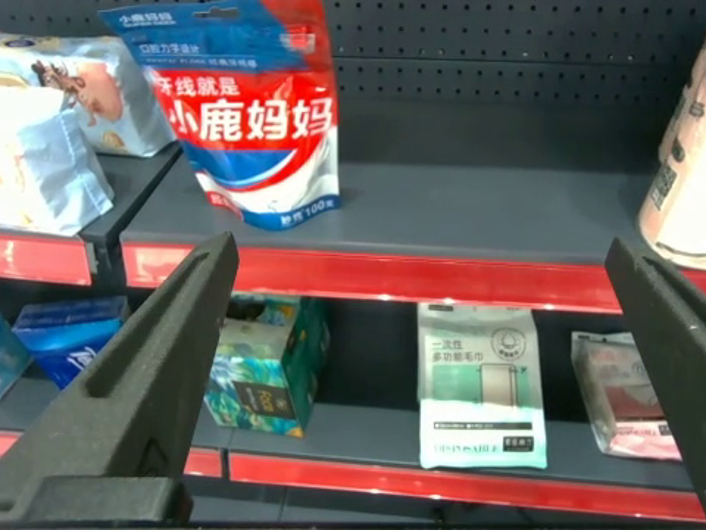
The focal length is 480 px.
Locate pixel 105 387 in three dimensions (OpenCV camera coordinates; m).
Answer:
(-0.043, 0.022, 0.089)

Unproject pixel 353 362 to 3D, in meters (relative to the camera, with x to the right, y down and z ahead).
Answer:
(0.002, 0.156, 0.775)

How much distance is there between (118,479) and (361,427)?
0.65 meters

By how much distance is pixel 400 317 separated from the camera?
836 millimetres

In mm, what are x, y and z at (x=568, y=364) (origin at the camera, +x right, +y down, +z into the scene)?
(345, 160, 756)

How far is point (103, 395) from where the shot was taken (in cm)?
8.7

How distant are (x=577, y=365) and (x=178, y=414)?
2.530ft

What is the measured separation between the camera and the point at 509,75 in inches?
22.41

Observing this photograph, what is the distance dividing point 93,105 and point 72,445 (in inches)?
19.33

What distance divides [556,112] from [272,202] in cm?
37.3

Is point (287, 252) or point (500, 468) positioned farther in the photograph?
point (500, 468)

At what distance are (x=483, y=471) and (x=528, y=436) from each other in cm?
7.7

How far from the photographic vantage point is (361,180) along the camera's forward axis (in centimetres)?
48.1

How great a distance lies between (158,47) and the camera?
352 millimetres

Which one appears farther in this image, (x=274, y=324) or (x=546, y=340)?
(x=546, y=340)

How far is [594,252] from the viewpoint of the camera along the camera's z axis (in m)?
0.39

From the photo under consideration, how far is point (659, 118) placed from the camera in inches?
21.89

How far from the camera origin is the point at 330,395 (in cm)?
73.1

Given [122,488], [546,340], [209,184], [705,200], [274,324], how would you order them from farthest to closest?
[546,340] → [274,324] → [209,184] → [705,200] → [122,488]

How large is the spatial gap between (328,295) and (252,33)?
0.662ft

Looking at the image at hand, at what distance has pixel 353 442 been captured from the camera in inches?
26.43

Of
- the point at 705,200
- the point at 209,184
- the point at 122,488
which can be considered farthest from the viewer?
the point at 209,184

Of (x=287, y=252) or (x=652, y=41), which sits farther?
(x=652, y=41)
